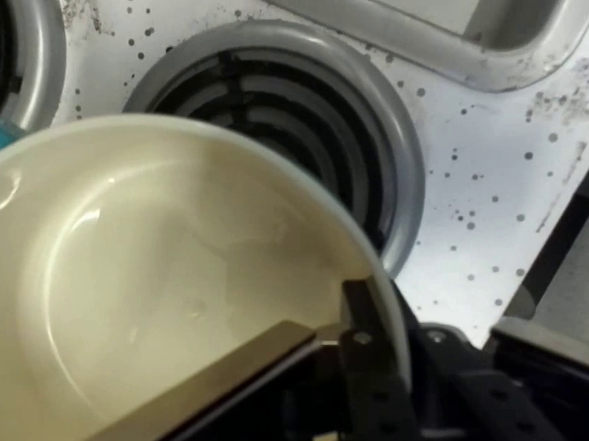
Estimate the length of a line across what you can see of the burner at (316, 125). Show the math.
Physical size: about 11.0 cm
Endpoints: (178, 44), (423, 189)
Size in pixels = sqrt((423 - 178)^2 + (189 - 44)^2) = 285 px
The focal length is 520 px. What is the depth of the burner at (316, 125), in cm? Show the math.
Depth = focal length * physical size / size in pixels = 520 * 11.0 / 285 = 20.1 cm
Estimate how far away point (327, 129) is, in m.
0.196
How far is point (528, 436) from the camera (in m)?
0.086
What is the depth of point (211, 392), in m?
0.103
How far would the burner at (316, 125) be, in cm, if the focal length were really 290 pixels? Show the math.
Depth = focal length * physical size / size in pixels = 290 * 11.0 / 285 = 11.2 cm
